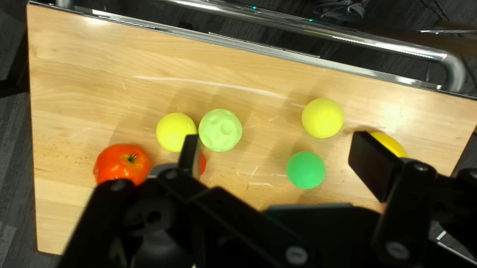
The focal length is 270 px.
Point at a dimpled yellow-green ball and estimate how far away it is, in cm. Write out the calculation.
Pixel: (220, 130)
Edge pixels: (204, 115), (235, 145)
Span in the image = √((235 − 204)² + (145 − 115)²) = 43 px
Physical span ≈ 6.4 cm
Distance = focal length × physical span / span in the image = 270 × 6.4 / 43 = 40.2 cm
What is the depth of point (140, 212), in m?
0.10
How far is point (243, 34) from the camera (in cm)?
112.3
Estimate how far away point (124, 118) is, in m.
0.45
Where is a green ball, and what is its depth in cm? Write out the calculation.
Pixel: (306, 169)
Edge pixels: (286, 170), (325, 170)
Span in the image = 325 − 286 = 39 px
Physical span ≈ 5.9 cm
Distance = focal length × physical span / span in the image = 270 × 5.9 / 39 = 40.8 cm
